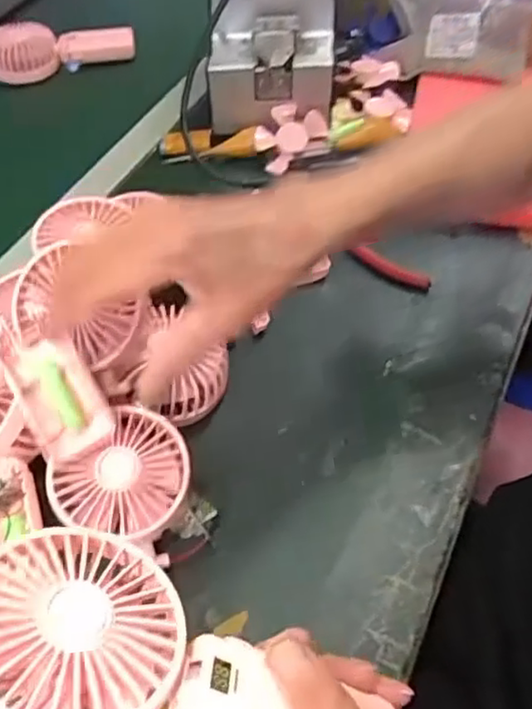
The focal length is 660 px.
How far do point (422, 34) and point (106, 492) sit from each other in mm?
604

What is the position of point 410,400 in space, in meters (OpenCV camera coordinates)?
(0.105, 0.034, 0.494)

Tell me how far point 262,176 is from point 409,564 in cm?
40.2

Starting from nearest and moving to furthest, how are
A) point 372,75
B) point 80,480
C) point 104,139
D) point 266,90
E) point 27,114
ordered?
point 80,480 → point 266,90 → point 372,75 → point 27,114 → point 104,139

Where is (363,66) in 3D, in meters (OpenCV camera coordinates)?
(0.103, -0.307, 0.719)

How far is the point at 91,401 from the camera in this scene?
407 mm

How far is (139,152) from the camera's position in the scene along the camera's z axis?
70.2cm

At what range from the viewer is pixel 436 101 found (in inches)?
26.89

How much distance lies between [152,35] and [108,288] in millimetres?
857

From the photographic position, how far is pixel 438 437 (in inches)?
18.47

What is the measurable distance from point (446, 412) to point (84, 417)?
0.254 m

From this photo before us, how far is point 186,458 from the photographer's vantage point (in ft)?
1.339

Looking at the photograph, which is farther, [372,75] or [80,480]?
[372,75]

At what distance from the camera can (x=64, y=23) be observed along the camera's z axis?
1.059 m

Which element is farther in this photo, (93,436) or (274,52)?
(274,52)

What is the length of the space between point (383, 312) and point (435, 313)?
1.64 inches

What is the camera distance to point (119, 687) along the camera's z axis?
0.772ft

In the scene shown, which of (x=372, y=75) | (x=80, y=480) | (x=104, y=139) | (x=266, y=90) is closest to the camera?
(x=80, y=480)

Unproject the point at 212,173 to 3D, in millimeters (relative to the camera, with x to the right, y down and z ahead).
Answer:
(-55, -182, 660)

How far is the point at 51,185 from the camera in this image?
1032mm

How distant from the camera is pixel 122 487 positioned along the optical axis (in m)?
0.398

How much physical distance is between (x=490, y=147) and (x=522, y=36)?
367 millimetres

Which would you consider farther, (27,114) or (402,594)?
(27,114)
